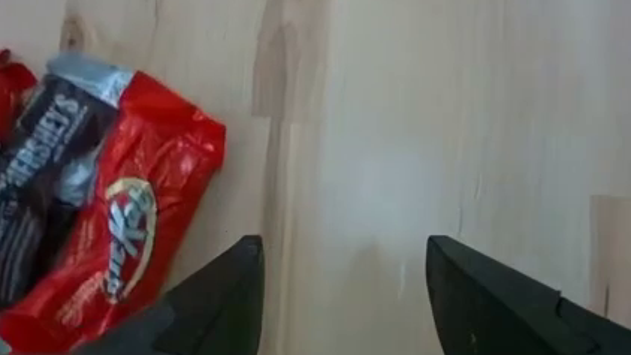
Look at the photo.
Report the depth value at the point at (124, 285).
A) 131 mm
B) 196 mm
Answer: A
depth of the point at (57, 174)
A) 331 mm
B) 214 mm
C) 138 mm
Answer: C
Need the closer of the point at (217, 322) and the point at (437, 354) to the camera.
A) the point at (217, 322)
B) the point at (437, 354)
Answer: A
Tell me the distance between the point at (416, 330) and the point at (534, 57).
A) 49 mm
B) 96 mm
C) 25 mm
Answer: B
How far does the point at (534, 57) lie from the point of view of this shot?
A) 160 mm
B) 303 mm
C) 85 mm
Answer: A
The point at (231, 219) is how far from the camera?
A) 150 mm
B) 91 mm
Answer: A
